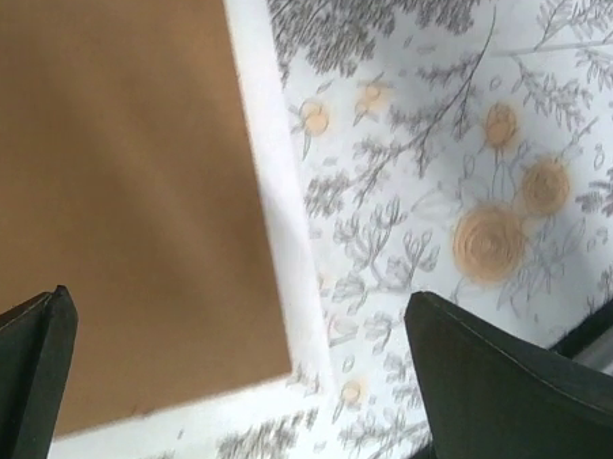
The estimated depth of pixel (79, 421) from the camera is 210 mm.
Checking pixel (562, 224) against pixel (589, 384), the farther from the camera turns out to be pixel (562, 224).
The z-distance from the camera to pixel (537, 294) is 301 mm.
